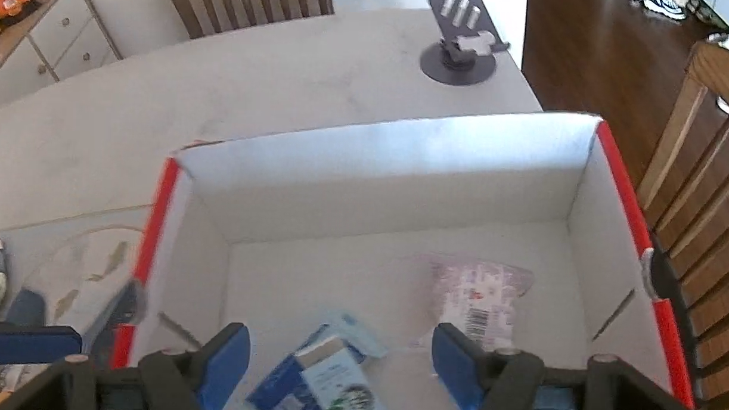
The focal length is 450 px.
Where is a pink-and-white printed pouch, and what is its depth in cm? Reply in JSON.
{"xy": [475, 298], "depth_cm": 24.8}
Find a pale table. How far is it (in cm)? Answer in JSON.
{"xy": [293, 78], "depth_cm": 47.7}
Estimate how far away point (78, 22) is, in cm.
102.9
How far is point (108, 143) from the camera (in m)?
0.484
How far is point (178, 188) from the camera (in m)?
0.275
